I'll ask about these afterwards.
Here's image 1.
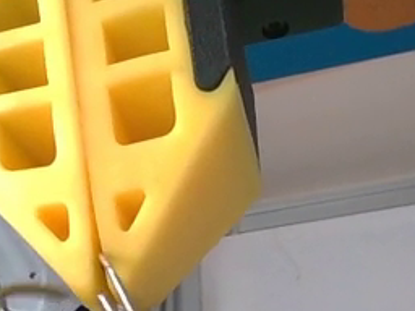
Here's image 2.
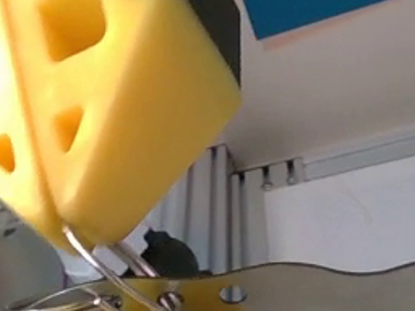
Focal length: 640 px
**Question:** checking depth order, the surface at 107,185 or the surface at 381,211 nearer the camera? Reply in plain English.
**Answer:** The surface at 107,185 is in front.

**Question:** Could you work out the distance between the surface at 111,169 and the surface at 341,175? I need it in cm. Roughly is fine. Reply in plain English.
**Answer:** Best guess: 63 centimetres.

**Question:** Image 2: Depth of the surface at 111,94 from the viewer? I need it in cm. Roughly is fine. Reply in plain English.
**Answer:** Maybe 9 centimetres.

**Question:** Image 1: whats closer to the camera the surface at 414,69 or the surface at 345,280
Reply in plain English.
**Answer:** The surface at 345,280 sits closer.

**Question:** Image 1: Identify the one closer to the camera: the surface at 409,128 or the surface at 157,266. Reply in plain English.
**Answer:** Closer: the surface at 157,266

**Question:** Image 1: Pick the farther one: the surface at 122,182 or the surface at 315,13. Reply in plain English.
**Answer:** Farther: the surface at 315,13

